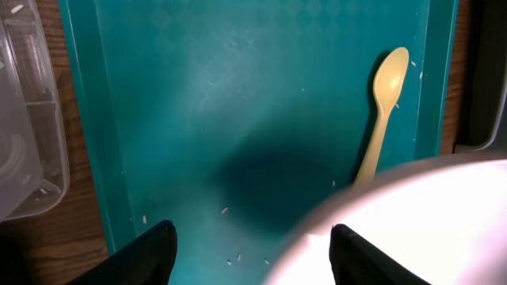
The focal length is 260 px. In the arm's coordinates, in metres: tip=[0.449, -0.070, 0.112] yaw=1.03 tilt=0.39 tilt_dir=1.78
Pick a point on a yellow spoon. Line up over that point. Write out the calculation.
Yellow spoon: at (390, 76)
Going straight down, the gripper lands at: (210, 159)
Gap right in the image ≈ 0.154 m
Gap up in the image ≈ 0.067 m
Image right, in the arm's axes = (cos(yaw), sin(yaw)) = (cos(1.03), sin(1.03)) = (0.515, 0.857)
Image up, in the arm's axes = (-sin(yaw), cos(yaw)) = (-0.857, 0.515)
Move = gap right × image right + gap up × image up = 0.154 × (0.515, 0.857) + 0.067 × (-0.857, 0.515) = (0.022, 0.166) m
New position = tip + move = (0.449, -0.070) + (0.022, 0.166) = (0.471, 0.096) m
Length of the move = √(0.022² + 0.166²) = 0.167 m
Lined up already (within 0.02 m)? 0.167 ≥ 0.02, so no
